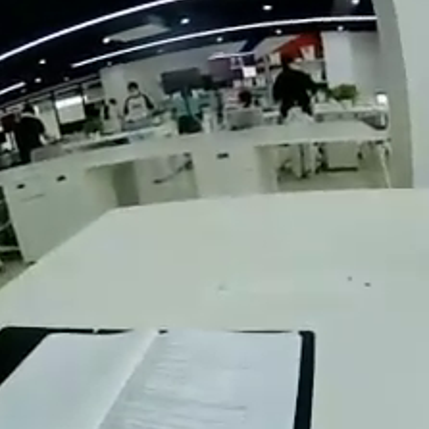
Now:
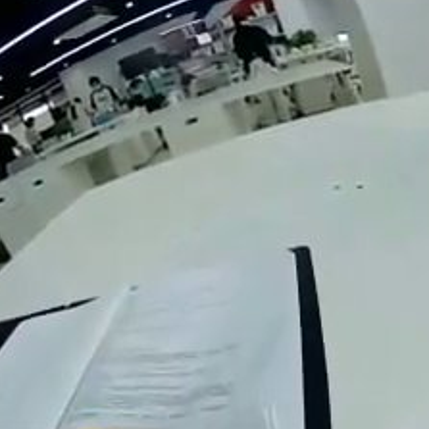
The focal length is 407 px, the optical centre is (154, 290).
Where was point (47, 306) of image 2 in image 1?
[75, 325]
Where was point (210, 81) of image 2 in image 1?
[246, 117]
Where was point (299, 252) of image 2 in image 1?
[305, 336]
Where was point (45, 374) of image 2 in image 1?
[75, 391]
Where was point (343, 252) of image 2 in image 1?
[344, 342]
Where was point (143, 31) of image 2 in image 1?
[191, 49]
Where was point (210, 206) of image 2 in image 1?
[234, 265]
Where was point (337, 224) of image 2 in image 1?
[343, 314]
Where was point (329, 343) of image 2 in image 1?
[315, 421]
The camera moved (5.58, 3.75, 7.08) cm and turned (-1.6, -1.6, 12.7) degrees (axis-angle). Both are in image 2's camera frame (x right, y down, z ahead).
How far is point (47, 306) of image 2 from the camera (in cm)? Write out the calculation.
Same point in image 1: (75, 325)
Lens distortion: small
With the camera's turn undone = (75, 325) rotated by (1.6, 1.6, -12.7) degrees = (95, 329)
Parallax in x = 95 − 47 = 48 px
Pixels from centre = 95 − 154 = -59 px
Depth = (focal length × move right − pixels from centre × move ahead) / parallax = (407 × 5.58 − (-59) × 7.08) / 48 = (2271.06 − (-417.72)) / 48 = 2688.78 / 48 = 56.0 cm
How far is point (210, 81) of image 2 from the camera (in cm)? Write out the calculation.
Same point in image 1: (246, 117)
Lens distortion: too large to triangulate
Estimated depth ≈ 384.2 cm
